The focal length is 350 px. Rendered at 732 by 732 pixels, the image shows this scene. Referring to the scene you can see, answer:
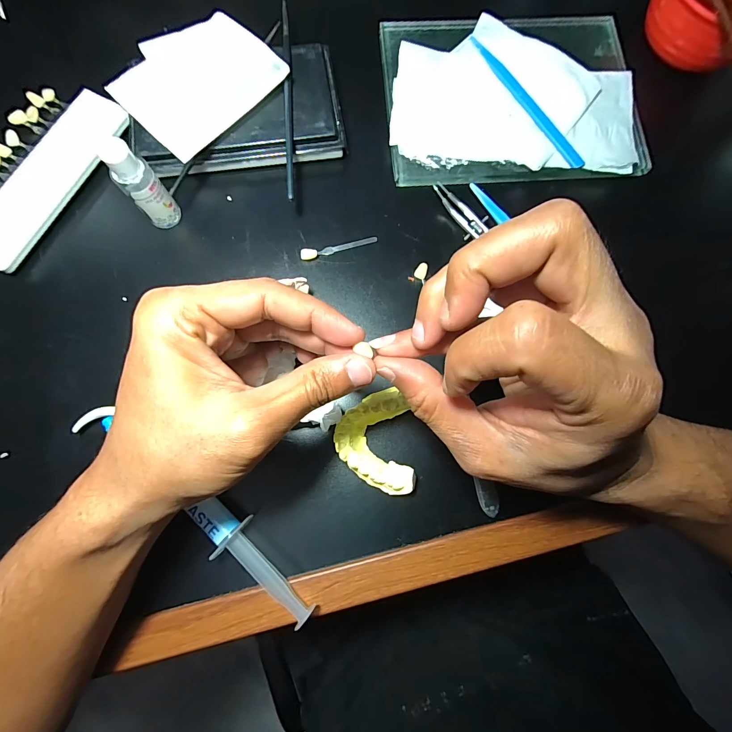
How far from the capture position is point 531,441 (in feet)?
0.451

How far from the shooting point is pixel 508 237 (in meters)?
0.113

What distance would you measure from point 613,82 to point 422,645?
50.8 centimetres

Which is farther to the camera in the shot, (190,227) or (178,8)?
(178,8)

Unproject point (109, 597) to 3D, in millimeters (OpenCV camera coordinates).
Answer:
(-117, 106, 160)

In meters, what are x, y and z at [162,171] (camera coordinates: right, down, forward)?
(-0.147, -0.140, 0.253)

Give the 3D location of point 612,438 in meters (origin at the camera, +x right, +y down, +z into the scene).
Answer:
(0.081, 0.024, 0.116)

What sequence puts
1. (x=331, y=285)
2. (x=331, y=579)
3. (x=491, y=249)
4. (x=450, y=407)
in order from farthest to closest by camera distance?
(x=331, y=285) > (x=331, y=579) > (x=450, y=407) > (x=491, y=249)

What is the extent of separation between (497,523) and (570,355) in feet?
0.538

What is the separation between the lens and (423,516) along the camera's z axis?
0.740 feet

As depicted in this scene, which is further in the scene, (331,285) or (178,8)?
(178,8)

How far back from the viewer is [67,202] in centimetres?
25.4

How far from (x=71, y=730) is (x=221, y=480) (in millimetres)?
1291

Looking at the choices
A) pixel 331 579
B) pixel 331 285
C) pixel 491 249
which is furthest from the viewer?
pixel 331 285

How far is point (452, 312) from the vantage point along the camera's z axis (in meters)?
0.126

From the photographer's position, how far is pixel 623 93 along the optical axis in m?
0.275

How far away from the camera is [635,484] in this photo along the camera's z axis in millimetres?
163

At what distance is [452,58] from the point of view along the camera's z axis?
279mm

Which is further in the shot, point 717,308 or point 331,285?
point 717,308

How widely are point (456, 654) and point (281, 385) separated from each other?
0.310 m

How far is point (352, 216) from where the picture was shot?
0.268 m

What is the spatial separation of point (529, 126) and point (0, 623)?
0.411 metres

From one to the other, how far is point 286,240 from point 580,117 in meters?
0.246
